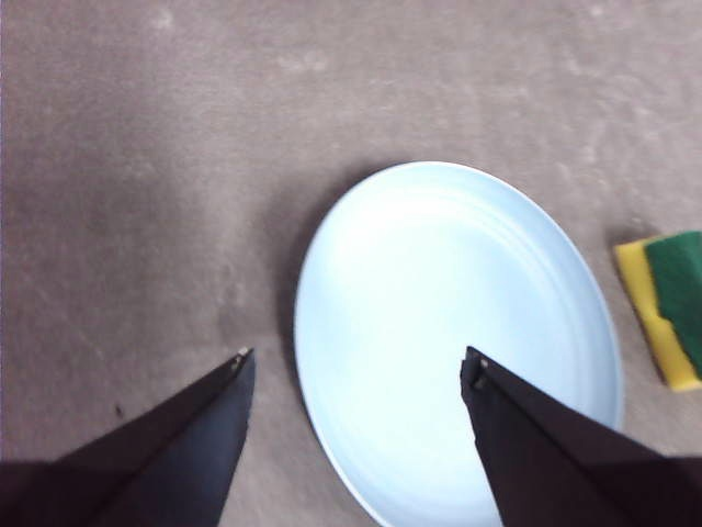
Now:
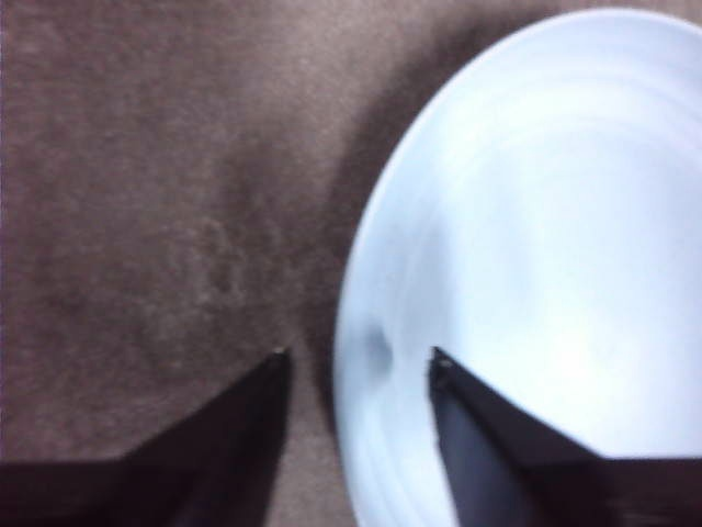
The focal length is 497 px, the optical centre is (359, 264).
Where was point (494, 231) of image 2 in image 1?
[386, 276]
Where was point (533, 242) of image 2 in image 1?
[410, 284]
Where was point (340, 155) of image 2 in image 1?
[300, 233]
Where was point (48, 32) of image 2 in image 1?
[153, 169]
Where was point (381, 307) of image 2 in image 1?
[323, 311]
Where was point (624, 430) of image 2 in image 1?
hidden
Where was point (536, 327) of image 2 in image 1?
[415, 332]
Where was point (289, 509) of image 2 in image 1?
[270, 429]
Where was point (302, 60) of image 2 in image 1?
[280, 186]
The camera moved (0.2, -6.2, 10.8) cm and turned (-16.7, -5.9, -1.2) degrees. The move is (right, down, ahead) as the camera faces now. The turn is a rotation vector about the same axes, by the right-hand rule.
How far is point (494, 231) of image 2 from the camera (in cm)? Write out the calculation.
Match in image 1: (386, 276)
Lens distortion: small
With the camera's turn undone = (386, 276) rotated by (16.7, 5.9, 1.2) degrees = (441, 128)
Parallax in y = 128 - 231 = -103 px
Pixels from centre = 128 - 264 = -136 px
Depth = (focal length × move down - pixels from centre × move ahead) / parallax = (497 × (-6.2) - (-136) × 10.8) / (-103) = (-3081.4 - (-1468.8)) / (-103) = -1612.6 / (-103) = 15.7 cm
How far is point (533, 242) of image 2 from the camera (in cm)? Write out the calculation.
Match in image 1: (410, 284)
Lens distortion: small
With the camera's turn undone = (410, 284) rotated by (16.7, 5.9, 1.2) degrees = (466, 137)
Parallax in y = 137 - 242 = -105 px
Pixels from centre = 137 - 264 = -127 px
Depth = (focal length × move down - pixels from centre × move ahead) / parallax = (497 × (-6.2) - (-127) × 10.8) / (-105) = (-3081.4 - (-1371.6)) / (-105) = -1709.8 / (-105) = 16.3 cm
